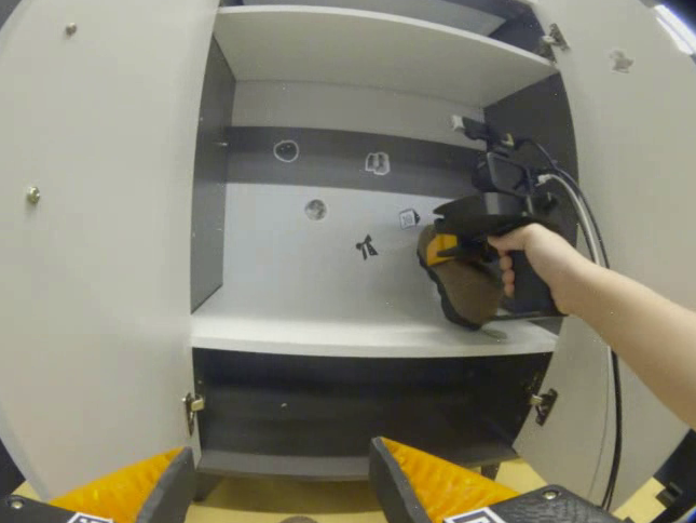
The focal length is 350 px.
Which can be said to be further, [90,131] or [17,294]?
[90,131]

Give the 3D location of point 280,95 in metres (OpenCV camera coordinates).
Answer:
(-0.106, -0.341, 0.548)

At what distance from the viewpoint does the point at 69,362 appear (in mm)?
121

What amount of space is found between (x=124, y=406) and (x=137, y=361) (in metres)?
0.039

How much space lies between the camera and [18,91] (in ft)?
0.228

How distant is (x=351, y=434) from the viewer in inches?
17.86

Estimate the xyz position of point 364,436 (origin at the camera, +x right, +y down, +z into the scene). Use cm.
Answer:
(3.7, 29.0, 45.4)

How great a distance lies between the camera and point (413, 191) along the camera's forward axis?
608mm

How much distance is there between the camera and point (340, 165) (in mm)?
579

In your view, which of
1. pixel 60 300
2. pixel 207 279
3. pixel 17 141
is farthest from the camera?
pixel 207 279

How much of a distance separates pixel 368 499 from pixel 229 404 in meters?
0.293

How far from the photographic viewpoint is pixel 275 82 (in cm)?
54.5

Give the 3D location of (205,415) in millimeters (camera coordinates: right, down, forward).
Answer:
(-209, 271, 448)

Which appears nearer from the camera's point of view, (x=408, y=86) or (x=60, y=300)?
(x=60, y=300)

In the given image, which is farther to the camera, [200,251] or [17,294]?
[200,251]

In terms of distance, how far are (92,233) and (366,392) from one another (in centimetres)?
55.8

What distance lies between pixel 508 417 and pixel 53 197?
0.619m

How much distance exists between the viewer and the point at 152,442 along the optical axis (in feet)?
0.696

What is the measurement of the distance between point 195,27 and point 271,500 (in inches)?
27.81

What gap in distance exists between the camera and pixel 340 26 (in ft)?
1.240

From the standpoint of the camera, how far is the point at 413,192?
608 mm

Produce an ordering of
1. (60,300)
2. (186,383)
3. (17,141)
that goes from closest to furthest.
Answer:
(17,141) < (60,300) < (186,383)

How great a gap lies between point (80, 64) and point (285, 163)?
46.4 centimetres
